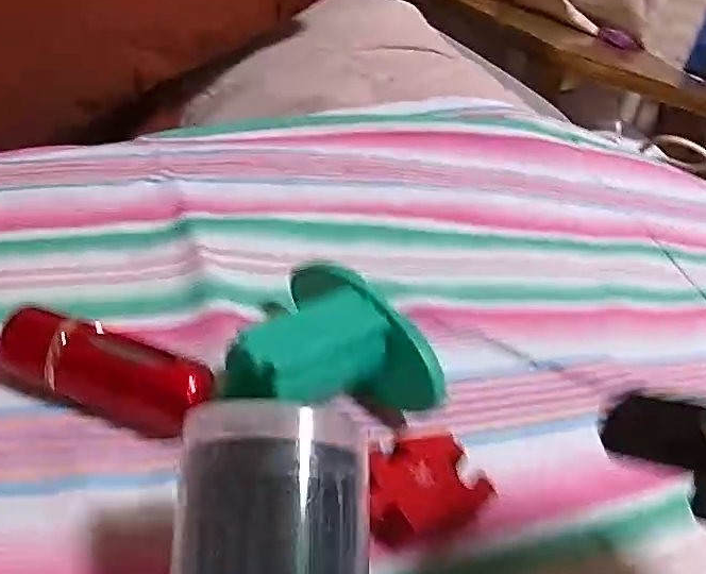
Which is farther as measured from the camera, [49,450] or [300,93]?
[300,93]

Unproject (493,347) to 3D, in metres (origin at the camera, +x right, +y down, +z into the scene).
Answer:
(0.062, 0.025, 0.281)

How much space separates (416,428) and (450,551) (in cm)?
5.1

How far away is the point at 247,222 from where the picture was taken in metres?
0.301

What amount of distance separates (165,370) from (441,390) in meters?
0.091

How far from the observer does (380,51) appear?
0.554 meters

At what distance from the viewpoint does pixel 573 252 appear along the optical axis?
1.237 feet

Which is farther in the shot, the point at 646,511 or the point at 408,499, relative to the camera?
the point at 646,511

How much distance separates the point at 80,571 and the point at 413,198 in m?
0.273

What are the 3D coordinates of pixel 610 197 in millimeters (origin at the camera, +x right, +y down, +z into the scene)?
(194, -75, 468)

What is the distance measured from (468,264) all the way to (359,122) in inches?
6.21

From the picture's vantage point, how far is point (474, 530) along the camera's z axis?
19.9 cm

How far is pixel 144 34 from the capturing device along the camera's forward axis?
1.358 feet

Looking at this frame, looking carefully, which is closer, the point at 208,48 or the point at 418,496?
the point at 418,496

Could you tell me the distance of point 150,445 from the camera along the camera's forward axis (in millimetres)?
190

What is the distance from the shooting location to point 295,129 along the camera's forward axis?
0.413m

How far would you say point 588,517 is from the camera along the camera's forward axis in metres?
0.217

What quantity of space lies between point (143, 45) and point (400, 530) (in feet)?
1.208

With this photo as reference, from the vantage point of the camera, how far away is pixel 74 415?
0.192 m

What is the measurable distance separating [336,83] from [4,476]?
0.424m

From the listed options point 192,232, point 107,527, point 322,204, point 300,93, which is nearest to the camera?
point 107,527

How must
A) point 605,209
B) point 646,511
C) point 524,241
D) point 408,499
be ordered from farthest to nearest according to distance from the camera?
point 605,209, point 524,241, point 646,511, point 408,499

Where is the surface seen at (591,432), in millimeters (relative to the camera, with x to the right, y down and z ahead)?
(101, 56, 256)
